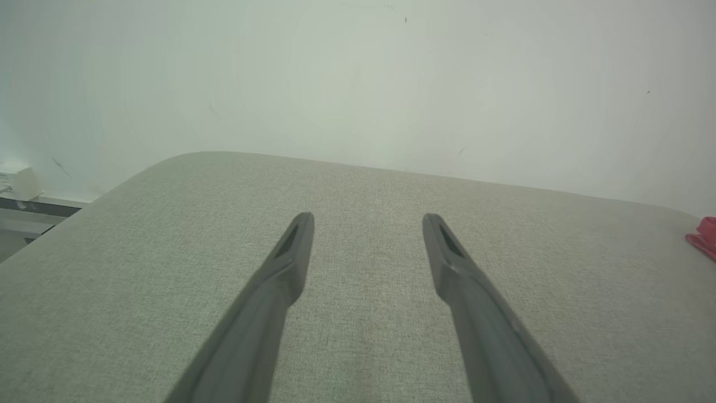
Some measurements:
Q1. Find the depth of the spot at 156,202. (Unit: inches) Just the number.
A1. 12.8

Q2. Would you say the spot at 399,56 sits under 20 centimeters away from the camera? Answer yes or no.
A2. No

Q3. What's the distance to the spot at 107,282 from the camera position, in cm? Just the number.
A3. 22.3

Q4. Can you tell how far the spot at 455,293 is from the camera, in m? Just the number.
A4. 0.080

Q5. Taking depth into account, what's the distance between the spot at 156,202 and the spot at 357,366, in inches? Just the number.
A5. 12.1

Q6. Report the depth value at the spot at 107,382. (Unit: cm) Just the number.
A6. 16.4

